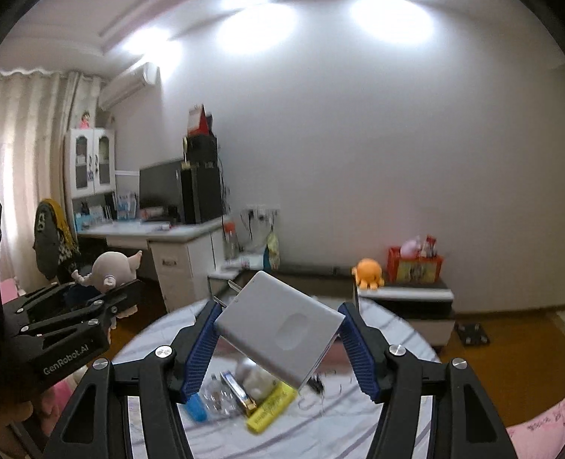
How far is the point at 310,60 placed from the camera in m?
1.278

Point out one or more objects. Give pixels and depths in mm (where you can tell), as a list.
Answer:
- white glass-door cabinet [90,162]
- curtain [21,160]
- air conditioner [130,85]: 1556 mm

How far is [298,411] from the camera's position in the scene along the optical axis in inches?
9.10

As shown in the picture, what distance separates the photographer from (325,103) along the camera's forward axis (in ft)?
4.368

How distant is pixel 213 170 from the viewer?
147.6cm

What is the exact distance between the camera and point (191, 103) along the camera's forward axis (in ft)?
5.182

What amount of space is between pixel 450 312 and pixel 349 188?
998 mm

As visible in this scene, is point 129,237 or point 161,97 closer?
point 129,237

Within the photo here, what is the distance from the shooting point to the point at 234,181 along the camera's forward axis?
5.295 ft

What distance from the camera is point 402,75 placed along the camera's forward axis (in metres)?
1.137

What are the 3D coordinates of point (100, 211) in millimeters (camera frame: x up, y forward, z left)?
(244, 1934, 1959)

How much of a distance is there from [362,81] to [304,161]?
2.302 ft

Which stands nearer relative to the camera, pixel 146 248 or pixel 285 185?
pixel 146 248

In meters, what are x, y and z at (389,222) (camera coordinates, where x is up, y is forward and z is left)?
(0.052, 1.381, -0.693)

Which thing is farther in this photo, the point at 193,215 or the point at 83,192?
the point at 83,192

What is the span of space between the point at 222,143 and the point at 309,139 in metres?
0.635

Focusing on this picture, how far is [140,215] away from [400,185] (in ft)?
7.196

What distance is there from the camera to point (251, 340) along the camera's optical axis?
0.305 feet
